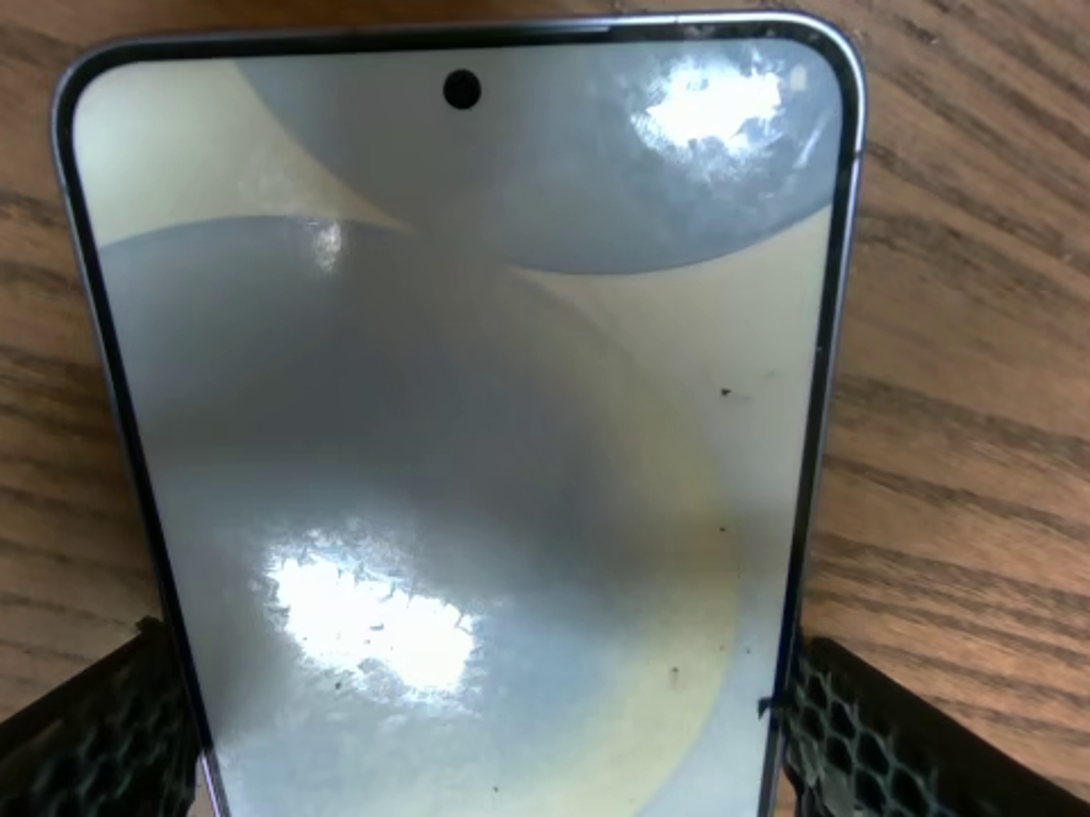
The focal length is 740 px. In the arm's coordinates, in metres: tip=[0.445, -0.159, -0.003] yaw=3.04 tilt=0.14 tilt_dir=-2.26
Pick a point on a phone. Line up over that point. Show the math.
Phone: at (464, 246)
Going straight down, the gripper lands at: (496, 671)
Offset right in the picture: about -0.004 m
Offset up in the picture: about 0.055 m
Picture right, in the arm's axes = (cos(yaw), sin(yaw)) = (cos(3.04), sin(3.04)) = (-0.995, 0.101)
Picture up, in the arm's axes = (-sin(yaw), cos(yaw)) = (-0.101, -0.995)
Move = offset right * picture right + offset up * picture up = -0.004 * (-0.995, 0.101) + 0.055 * (-0.101, -0.995) = (-0.002, -0.055) m
Target = tip + move = (0.445, -0.159) + (-0.002, -0.055) = (0.443, -0.214) m
Length of the move = sqrt((-0.002)^2 + (-0.055)^2) = 0.055 m
Lined up before moving (within 0.02 m)? 0.055 >= 0.02, so no
